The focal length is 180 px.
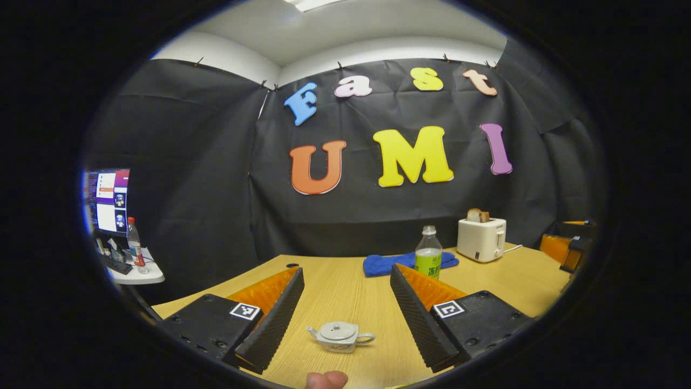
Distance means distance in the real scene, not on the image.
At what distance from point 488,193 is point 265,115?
1.44m

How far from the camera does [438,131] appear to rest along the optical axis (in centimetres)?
68.6

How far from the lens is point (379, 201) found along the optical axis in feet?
2.45

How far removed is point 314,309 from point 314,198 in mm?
598

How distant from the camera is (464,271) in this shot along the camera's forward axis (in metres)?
0.40

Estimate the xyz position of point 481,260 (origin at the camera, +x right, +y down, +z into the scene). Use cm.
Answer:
(46.2, 24.4, 40.9)

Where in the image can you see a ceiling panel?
[312,4]

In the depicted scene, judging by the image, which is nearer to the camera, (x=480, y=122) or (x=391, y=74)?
(x=480, y=122)

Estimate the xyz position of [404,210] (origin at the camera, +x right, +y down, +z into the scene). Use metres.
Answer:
(0.255, 0.065, 0.710)

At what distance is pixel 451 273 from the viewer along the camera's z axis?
0.42 metres

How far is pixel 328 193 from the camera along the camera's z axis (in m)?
0.82

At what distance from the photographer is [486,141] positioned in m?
0.59

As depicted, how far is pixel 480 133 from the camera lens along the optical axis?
1.996 feet

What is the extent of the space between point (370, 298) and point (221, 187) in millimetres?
900

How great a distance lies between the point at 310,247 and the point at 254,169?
62.2 cm

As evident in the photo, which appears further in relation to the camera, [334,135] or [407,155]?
[334,135]

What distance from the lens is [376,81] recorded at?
0.84 m

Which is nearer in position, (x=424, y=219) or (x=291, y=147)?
(x=424, y=219)
